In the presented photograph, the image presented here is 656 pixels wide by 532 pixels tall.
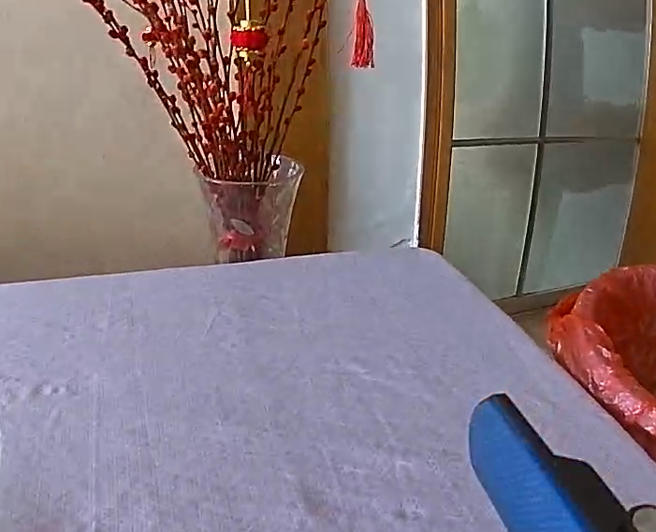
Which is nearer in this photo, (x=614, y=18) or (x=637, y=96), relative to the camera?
(x=614, y=18)

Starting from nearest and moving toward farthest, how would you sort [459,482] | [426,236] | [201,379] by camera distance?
[459,482] < [201,379] < [426,236]

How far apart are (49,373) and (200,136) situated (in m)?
0.359

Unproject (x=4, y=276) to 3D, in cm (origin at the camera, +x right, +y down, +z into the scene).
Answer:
(-60.9, 2.3, 96.6)

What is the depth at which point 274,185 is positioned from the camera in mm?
676

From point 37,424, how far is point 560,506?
0.321 metres

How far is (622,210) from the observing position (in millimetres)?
1764

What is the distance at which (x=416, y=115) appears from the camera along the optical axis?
108.6 centimetres

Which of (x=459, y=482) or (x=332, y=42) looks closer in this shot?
(x=459, y=482)

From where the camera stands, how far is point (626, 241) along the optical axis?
1.776 metres

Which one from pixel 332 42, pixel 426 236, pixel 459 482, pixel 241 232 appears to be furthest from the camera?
pixel 426 236

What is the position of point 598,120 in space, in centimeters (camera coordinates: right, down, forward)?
(84.3, -43.0, 158.8)

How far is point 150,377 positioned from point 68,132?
695 mm

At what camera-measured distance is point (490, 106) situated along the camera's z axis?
146.5 cm

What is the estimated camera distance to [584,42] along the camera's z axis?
1470 mm

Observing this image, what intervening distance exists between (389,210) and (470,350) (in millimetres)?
762

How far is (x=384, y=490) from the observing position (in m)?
0.288

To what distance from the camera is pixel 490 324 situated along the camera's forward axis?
0.448m

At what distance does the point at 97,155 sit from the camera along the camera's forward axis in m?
0.934

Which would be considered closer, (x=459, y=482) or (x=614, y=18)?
(x=459, y=482)

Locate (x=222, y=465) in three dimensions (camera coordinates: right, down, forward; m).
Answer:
(-0.056, 0.111, 0.301)

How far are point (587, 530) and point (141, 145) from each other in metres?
0.982

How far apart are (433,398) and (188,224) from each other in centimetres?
76.9
